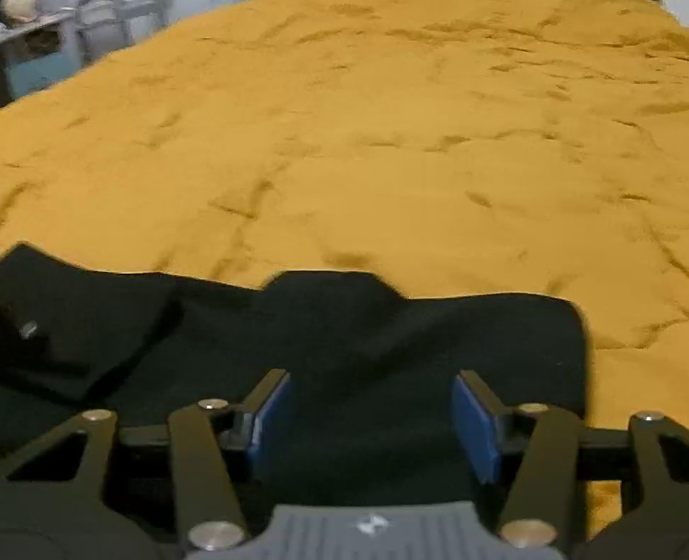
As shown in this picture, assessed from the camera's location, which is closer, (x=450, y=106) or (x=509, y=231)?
(x=509, y=231)

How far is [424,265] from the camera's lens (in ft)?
1.205

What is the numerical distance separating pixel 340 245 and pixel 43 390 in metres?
0.234

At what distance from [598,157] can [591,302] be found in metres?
0.249

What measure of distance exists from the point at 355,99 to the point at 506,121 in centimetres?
25.0

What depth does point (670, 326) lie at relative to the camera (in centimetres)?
28.4

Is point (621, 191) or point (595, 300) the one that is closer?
point (595, 300)

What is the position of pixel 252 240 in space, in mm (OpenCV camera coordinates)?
(-75, -32, 435)

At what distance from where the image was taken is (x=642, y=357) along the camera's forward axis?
0.876 ft

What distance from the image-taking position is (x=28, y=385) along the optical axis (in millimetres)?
266

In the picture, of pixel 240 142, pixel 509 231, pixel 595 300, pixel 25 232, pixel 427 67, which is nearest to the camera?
pixel 595 300

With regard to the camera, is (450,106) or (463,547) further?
(450,106)

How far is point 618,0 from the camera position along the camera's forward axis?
3.553 ft

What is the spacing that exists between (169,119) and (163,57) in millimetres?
398

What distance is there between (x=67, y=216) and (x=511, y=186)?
454 mm

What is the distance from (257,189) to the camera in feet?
1.704

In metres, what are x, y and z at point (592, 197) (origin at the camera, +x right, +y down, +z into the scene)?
(0.213, -0.070, 0.426)

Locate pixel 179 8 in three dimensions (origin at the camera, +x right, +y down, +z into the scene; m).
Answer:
(-0.665, -1.057, 1.861)

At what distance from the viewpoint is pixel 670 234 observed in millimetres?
365

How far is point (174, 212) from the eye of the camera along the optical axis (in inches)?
19.65

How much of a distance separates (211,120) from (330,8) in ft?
2.231

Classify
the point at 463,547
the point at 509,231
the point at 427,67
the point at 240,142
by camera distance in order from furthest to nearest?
the point at 427,67 > the point at 240,142 > the point at 509,231 > the point at 463,547

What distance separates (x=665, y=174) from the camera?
1.479 feet
